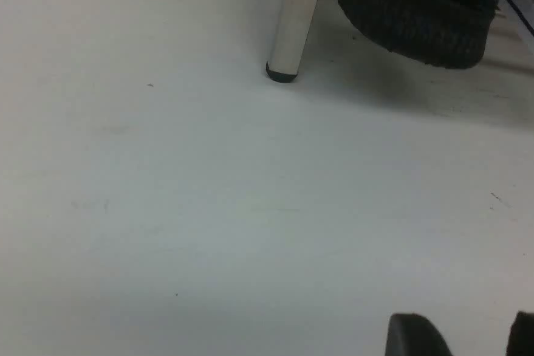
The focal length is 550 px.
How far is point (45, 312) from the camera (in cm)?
23.0
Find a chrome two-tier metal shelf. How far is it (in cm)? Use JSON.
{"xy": [290, 37], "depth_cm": 36.5}
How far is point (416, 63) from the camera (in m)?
0.456
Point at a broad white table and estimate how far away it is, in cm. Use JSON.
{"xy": [141, 237], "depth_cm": 26.8}
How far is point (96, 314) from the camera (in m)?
0.234
